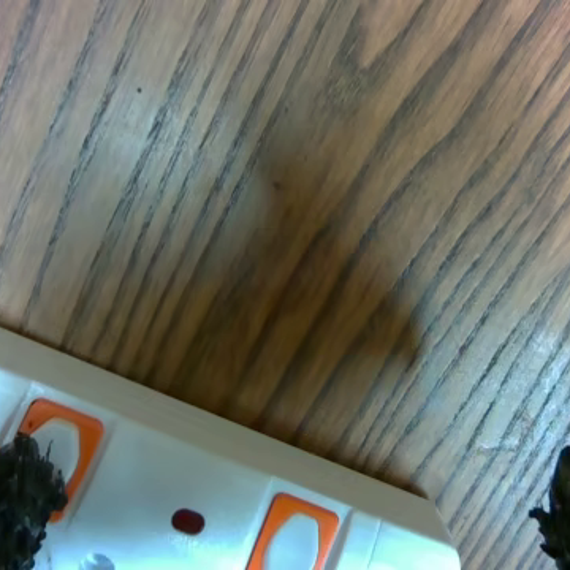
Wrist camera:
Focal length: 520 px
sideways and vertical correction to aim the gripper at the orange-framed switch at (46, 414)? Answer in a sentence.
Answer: Move the gripper 5.3cm to the left and 0.3cm up.
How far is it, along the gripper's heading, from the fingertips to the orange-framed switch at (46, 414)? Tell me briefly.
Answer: The orange-framed switch at (46, 414): 1.2cm.
